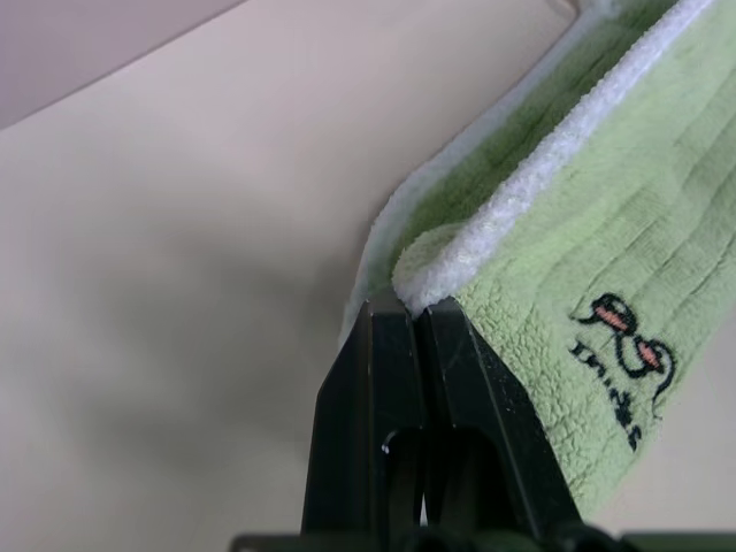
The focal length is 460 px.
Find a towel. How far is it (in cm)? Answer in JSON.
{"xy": [576, 246], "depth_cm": 12.9}
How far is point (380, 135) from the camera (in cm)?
18.1
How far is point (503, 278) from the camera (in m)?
0.112
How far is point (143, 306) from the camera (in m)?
0.146
